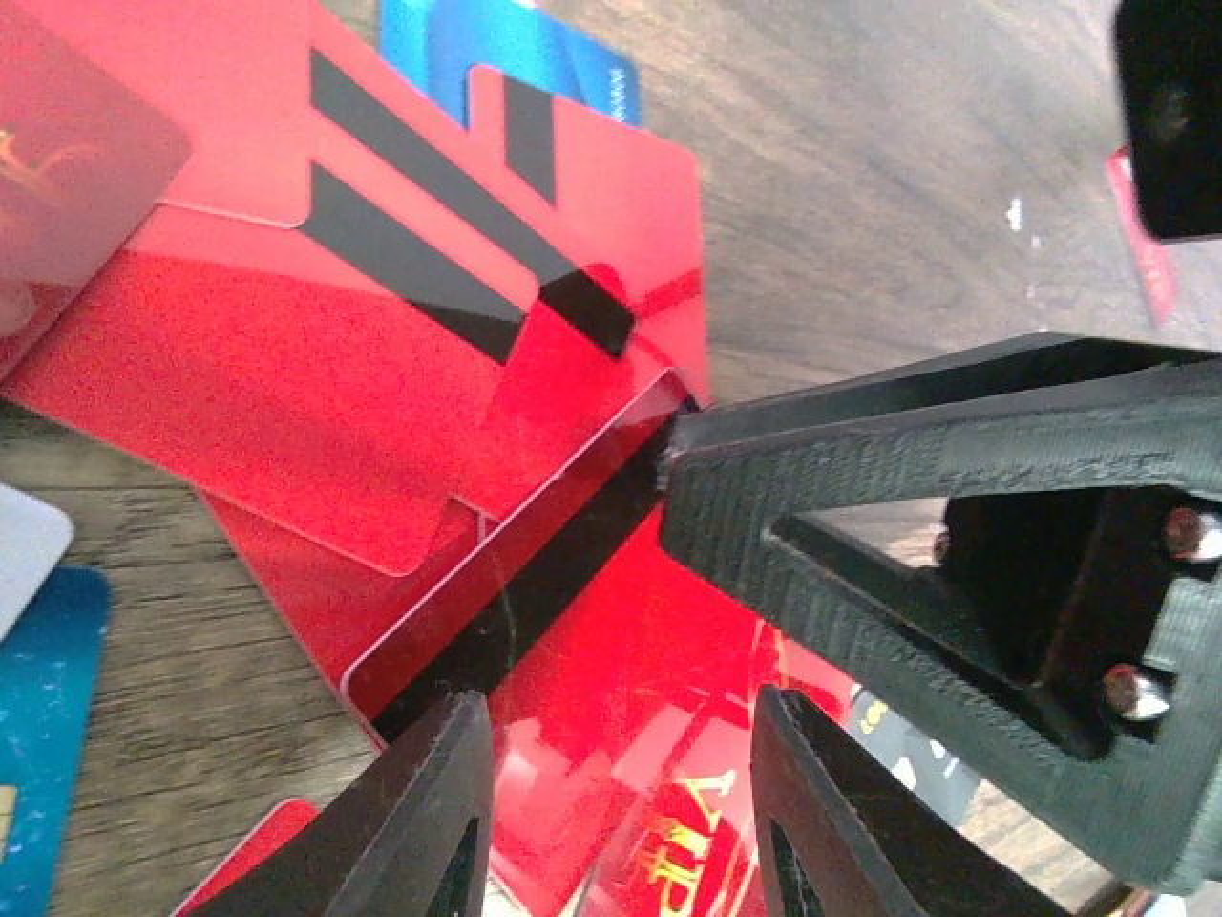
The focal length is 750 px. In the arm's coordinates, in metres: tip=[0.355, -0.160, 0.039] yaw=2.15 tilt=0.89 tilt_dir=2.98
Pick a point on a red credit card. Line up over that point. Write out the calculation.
Red credit card: at (90, 153)
Where the gripper would land: (512, 713)
Error right in the picture: about -0.061 m
Error up in the picture: about 0.069 m
Picture right, in the arm's axes = (cos(yaw), sin(yaw)) = (cos(2.15), sin(2.15)) = (-0.547, 0.837)
Picture up, in the arm's axes = (-sin(yaw), cos(yaw)) = (-0.837, -0.547)
Move = error right * picture right + error up * picture up = -0.061 * (-0.547, 0.837) + 0.069 * (-0.837, -0.547) = (-0.024, -0.089) m
Target = tip + move = (0.355, -0.160) + (-0.024, -0.089) = (0.331, -0.249) m
Length of the move = sqrt((-0.024)^2 + (-0.089)^2) = 0.092 m
Already lined up (within 0.02 m)? 0.092 >= 0.02, so no
